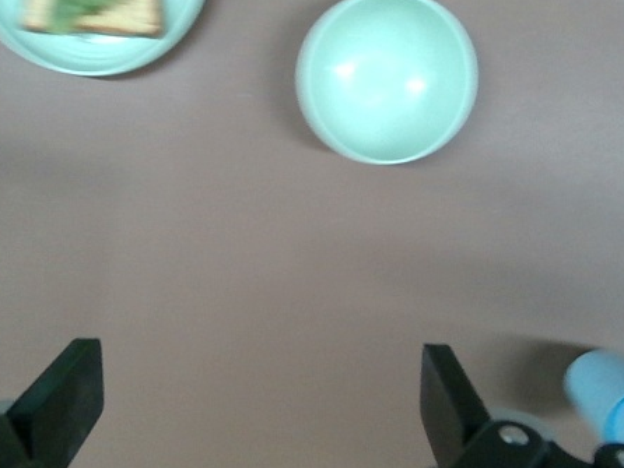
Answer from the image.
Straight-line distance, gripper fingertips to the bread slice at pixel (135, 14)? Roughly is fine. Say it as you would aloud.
Thirty-six centimetres

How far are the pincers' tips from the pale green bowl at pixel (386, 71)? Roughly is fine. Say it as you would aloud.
Thirty-four centimetres

